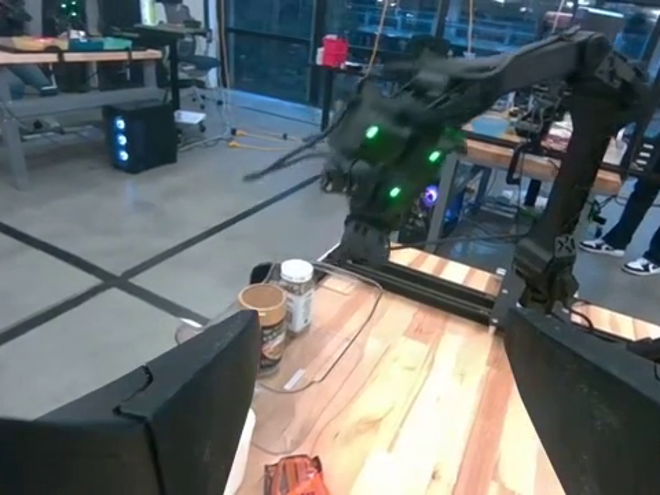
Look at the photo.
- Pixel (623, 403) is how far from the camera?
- 0.07 metres
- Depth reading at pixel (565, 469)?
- 0.08 metres
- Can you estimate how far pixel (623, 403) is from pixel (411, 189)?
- 0.44 metres
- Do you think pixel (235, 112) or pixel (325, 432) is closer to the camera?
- Pixel (325, 432)
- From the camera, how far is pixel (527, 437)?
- 0.54 metres
